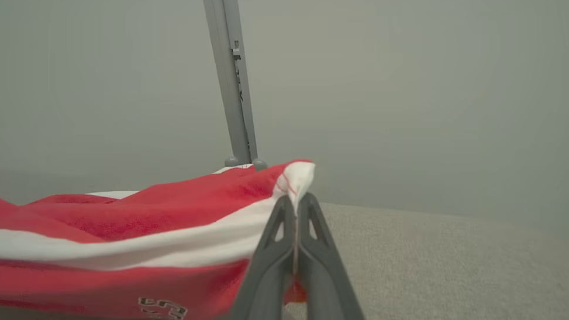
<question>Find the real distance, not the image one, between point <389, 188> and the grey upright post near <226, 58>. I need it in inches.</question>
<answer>18.3 inches</answer>
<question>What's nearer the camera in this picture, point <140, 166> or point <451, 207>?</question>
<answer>point <451, 207></answer>
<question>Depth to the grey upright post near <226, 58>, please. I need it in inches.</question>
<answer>24.5 inches</answer>
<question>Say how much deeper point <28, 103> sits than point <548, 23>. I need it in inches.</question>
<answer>14.4 inches</answer>
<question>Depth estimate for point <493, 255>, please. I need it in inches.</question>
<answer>10.4 inches</answer>
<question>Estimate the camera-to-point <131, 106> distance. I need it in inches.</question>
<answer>29.0 inches</answer>
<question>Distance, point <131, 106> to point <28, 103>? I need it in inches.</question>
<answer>13.4 inches</answer>
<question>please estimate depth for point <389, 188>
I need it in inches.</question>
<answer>26.3 inches</answer>
